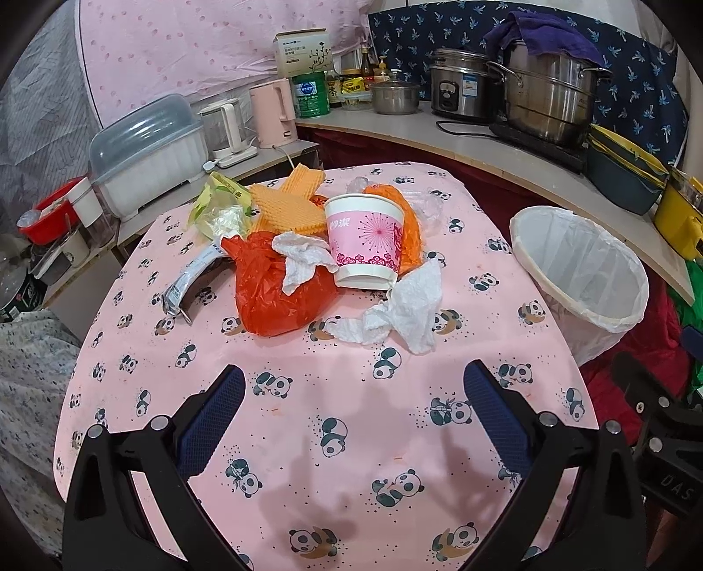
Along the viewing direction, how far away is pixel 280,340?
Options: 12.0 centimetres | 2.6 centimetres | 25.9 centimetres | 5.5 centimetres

25.9 centimetres

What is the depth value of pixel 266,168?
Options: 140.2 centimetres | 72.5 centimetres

72.5 centimetres

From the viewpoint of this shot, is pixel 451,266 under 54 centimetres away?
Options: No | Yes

Yes

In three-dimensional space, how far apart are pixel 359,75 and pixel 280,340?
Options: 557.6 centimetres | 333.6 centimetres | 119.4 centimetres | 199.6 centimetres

119.4 centimetres

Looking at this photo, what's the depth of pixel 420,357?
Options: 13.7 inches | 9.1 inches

9.1 inches

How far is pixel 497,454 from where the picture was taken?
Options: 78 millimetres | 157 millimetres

157 millimetres

